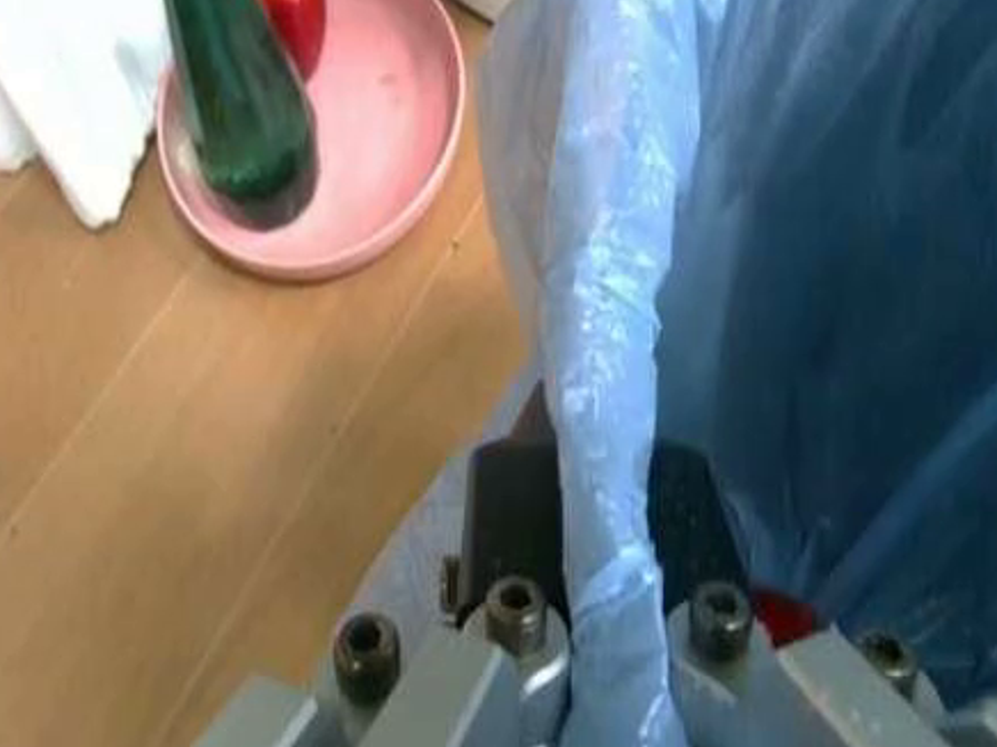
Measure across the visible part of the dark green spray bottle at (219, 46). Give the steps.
Actual size ≈ 5.9 cm
Edges: (172, 56), (275, 35)
Size in the image = √((275 - 172)² + (56 - 35)²) = 105 px
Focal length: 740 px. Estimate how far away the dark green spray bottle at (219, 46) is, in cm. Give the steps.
Depth = focal length × actual size / size in the image = 740 × 5.9 / 105 = 41.6 cm
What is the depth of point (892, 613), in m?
0.275
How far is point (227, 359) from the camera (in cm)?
47.5
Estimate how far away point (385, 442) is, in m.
0.458
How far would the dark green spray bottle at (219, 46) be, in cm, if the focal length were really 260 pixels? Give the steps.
Depth = focal length × actual size / size in the image = 260 × 5.9 / 105 = 14.6 cm
